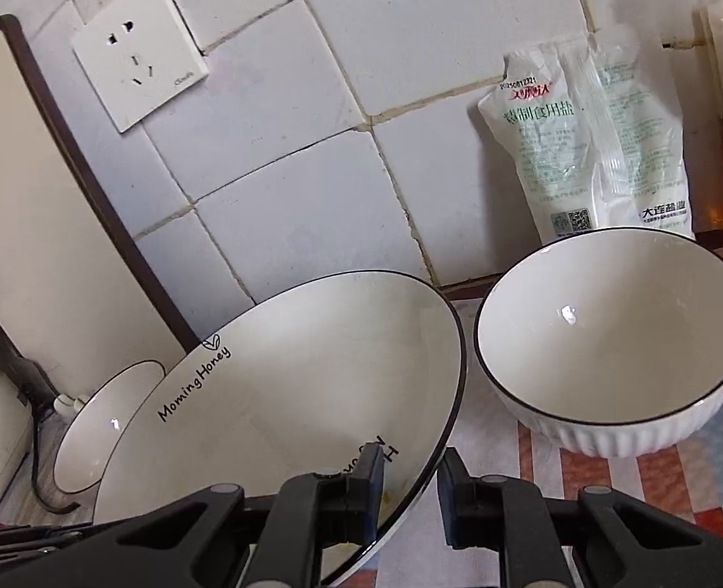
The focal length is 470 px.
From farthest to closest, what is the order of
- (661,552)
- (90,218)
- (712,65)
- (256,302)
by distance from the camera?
(256,302) > (90,218) > (712,65) > (661,552)

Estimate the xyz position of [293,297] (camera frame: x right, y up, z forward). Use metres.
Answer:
(-0.036, -0.002, 0.251)

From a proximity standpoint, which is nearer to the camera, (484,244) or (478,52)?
(478,52)

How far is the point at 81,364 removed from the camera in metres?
0.417

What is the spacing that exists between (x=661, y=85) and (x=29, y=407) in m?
0.717

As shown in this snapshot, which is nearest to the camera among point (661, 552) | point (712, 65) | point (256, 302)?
point (661, 552)

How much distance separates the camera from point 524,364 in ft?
0.649

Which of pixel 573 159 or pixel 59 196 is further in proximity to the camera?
pixel 59 196

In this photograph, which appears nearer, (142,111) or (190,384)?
(190,384)

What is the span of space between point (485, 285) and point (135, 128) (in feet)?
0.934

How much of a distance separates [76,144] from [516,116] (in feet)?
1.020

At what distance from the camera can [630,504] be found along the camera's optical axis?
0.072 meters

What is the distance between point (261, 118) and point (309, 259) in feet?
0.373

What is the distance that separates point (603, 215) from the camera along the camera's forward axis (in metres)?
0.233

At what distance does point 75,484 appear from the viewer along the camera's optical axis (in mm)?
267

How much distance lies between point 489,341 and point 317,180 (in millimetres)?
180

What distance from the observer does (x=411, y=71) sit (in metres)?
0.261

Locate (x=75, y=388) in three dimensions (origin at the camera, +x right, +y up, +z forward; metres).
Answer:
(-0.319, -0.093, 0.444)

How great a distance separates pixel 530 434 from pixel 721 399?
0.323ft

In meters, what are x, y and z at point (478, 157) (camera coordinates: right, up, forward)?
(0.073, 0.089, 0.286)

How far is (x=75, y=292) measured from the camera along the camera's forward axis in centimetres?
36.4

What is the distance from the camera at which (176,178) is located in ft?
1.093

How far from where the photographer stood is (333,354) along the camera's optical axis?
0.221 metres
